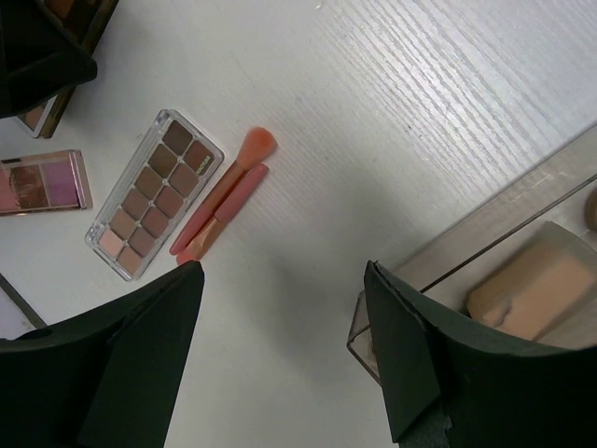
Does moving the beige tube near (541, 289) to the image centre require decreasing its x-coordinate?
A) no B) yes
B)
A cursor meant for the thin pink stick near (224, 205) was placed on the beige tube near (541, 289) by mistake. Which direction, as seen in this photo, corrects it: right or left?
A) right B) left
B)
